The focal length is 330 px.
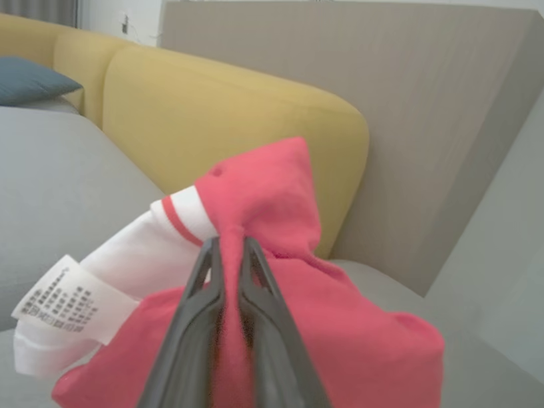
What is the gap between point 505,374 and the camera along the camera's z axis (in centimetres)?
51.7

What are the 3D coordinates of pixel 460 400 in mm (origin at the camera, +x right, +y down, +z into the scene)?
(242, 253, 429)

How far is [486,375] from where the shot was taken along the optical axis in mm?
498

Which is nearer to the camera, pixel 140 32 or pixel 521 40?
pixel 521 40

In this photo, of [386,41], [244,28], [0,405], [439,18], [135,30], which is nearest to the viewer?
[0,405]

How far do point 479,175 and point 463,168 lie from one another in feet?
0.378

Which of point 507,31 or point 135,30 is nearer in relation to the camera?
point 507,31

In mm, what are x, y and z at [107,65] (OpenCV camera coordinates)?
(-716, -609, 1358)

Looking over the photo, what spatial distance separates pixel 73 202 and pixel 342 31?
30.09 inches

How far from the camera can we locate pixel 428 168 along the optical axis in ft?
2.408

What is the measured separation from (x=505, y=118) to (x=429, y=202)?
0.220 metres

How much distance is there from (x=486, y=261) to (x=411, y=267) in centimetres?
25.1

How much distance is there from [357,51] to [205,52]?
2.396 feet

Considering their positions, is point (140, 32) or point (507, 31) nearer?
point (507, 31)

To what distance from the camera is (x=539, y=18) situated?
1.997ft

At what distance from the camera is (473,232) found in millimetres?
907

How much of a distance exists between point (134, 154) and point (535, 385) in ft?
3.773

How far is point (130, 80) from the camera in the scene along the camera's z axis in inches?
43.85

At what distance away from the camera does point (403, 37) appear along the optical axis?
0.756 m

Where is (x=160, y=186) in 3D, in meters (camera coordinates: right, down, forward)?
(-0.332, -0.054, 0.943)

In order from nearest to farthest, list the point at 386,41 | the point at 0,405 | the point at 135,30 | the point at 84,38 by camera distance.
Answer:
the point at 0,405 < the point at 386,41 < the point at 84,38 < the point at 135,30

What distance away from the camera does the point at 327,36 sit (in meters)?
0.898

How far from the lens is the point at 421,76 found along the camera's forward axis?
2.408 ft
